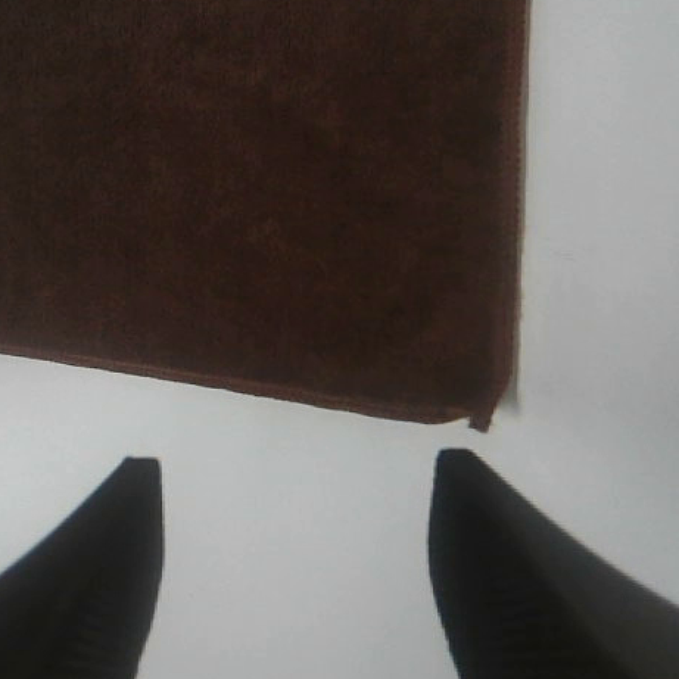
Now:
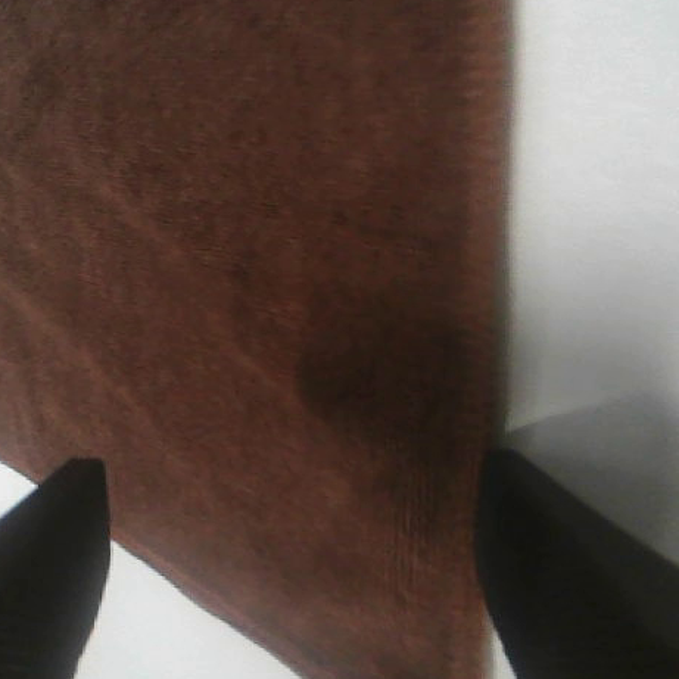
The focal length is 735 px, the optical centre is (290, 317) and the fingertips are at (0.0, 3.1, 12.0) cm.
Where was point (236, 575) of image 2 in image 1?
[318, 363]
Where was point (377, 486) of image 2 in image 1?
[440, 245]
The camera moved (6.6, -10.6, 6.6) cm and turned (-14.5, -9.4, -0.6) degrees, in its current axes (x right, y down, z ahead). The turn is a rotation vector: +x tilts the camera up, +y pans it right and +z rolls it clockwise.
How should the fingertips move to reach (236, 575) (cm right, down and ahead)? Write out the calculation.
Match in image 1: (318, 363)
Lens distortion: small
Without the rotation = (318, 363) rotated by (14.5, 9.4, 0.6) degrees = (443, 175)
Disparity in y = 175 - 575 = -400 px
Pixels from centre = 175 - 317 = -142 px
Depth = (focal length × move down - pixels from centre × move ahead) / disparity = (735 × (-10.6) - (-142) × 6.6) / (-400) = (-7791 - (-937.2)) / (-400) = -6853.8 / (-400) = 17.1 cm
Right of the camera = (x - centre x) × depth / focal length = (236 - 290) × 17.1 / 735 = -1.3 cm
Down from the camera = (y - centre y) × depth / focal length = (575 - 317) × 17.1 / 735 = 6.0 cm
From the fingertips = (right, down, depth) - fingertips = (-1.3, 6.0, 17.1) - (0.0, 3.1, 12.0) = (-1.3, 2.9, 5.1) cm
Between the fingers? no
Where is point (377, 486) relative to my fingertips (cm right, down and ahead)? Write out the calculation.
Match in image 1: (440, 245)
Lens distortion: small
Without the rotation = (440, 245) rotated by (14.5, 9.4, 0.6) degrees = (587, 41)
Disparity in y = 41 - 486 = -445 px
Pixels from centre = 41 - 317 = -276 px
Depth = (focal length × move down - pixels from centre × move ahead) / disparity = (735 × (-10.6) - (-276) × 6.6) / (-445) = (-7791 - (-1821.6)) / (-445) = -5969.4 / (-445) = 13.4 cm
Right of the camera = (x - centre x) × depth / focal length = (377 - 290) × 13.4 / 735 = 1.6 cm
Down from the camera = (y - centre y) × depth / focal length = (486 - 317) × 13.4 / 735 = 3.1 cm
From the fingertips = (right, down, depth) - fingertips = (1.6, 3.1, 13.4) - (0.0, 3.1, 12.0) = (1.6, 0.0, 1.4) cm
Between the fingers? maybe
